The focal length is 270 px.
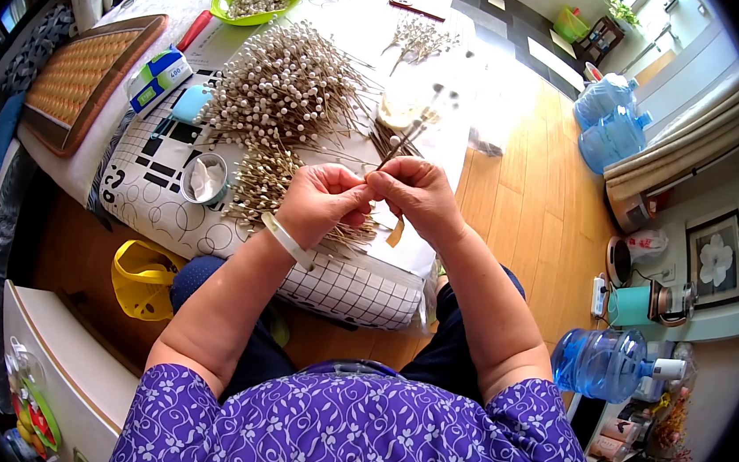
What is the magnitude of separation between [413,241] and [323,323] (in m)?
0.444

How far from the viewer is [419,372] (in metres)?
0.398

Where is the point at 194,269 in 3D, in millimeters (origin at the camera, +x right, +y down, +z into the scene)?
(-230, 51, 302)

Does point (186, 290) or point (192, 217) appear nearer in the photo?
point (186, 290)

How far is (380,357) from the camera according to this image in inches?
29.84

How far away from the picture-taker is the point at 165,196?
36.3 cm

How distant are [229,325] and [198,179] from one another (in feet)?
0.803

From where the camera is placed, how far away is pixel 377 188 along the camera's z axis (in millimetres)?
276

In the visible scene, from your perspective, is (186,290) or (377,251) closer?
(186,290)

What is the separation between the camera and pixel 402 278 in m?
0.402

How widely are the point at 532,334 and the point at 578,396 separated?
104.8 cm

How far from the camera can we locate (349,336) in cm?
74.3

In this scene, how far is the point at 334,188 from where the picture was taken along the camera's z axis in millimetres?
293

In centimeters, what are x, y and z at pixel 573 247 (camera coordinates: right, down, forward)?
(89.6, 7.2, 94.1)

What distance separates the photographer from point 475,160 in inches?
37.25

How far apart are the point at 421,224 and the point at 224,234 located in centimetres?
28.6

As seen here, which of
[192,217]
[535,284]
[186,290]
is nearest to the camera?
[186,290]

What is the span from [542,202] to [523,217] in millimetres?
148

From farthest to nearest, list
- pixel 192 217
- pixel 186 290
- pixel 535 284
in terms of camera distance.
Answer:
pixel 535 284
pixel 192 217
pixel 186 290

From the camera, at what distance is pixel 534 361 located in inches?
9.97

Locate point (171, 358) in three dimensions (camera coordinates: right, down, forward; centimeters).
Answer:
(-20.6, 13.5, 20.4)

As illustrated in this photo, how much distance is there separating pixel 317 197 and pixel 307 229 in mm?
32

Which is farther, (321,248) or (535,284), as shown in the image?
(535,284)
